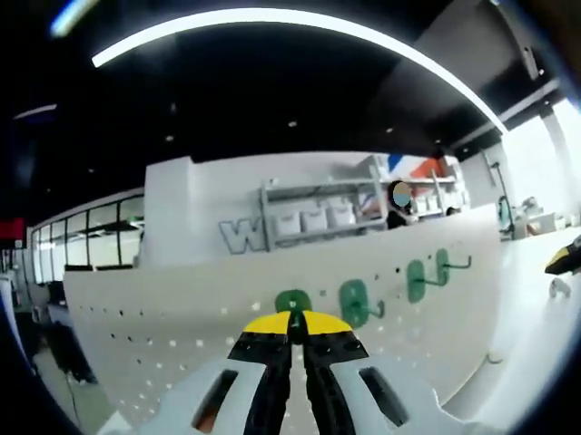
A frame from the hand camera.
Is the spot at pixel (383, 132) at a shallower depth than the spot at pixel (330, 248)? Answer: nope
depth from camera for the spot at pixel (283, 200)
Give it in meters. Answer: 2.60
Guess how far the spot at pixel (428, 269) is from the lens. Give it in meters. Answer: 0.17
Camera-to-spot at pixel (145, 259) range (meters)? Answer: 1.87
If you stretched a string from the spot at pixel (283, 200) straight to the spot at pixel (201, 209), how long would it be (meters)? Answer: 1.16
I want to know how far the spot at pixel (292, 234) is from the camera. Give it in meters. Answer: 2.03
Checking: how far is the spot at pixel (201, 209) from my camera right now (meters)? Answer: 2.46
